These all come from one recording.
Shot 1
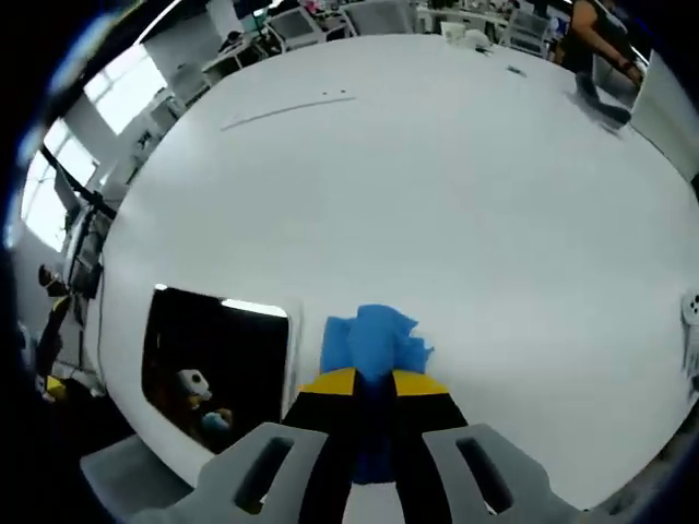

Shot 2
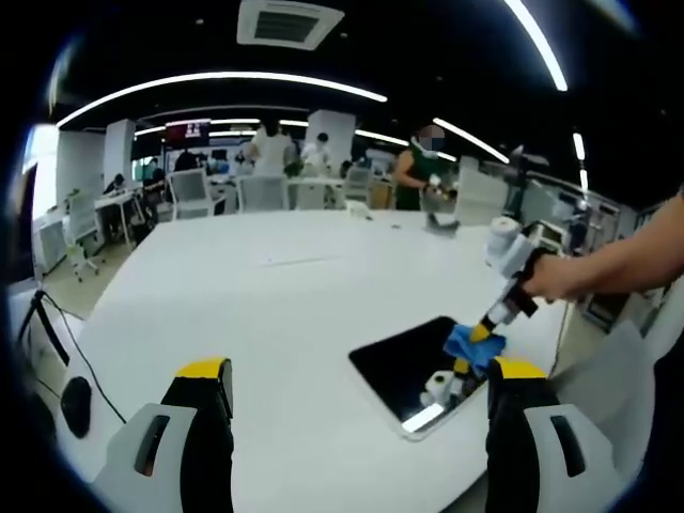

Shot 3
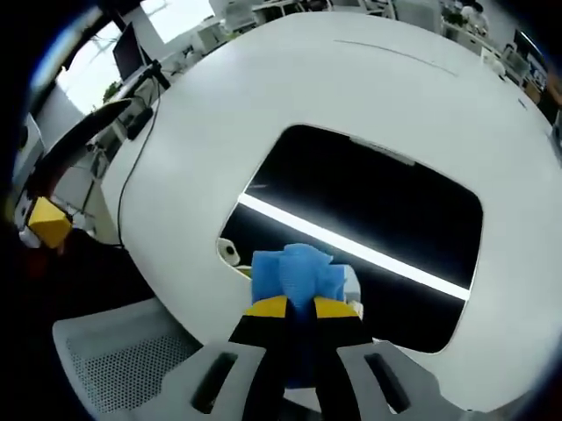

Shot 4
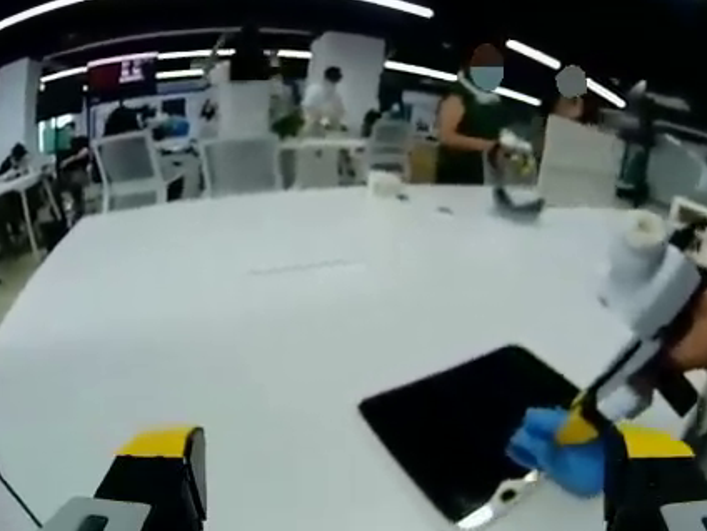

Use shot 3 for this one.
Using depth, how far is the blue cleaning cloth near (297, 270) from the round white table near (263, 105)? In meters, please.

Roughly 0.215 m.

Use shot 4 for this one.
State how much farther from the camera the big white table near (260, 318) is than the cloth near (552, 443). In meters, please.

Around 0.218 m deeper.

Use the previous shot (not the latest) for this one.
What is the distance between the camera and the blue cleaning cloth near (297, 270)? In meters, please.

Somewhere near 0.111 m.

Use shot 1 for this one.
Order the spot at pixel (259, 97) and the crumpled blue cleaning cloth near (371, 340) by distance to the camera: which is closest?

The crumpled blue cleaning cloth near (371, 340) is nearer the lens.

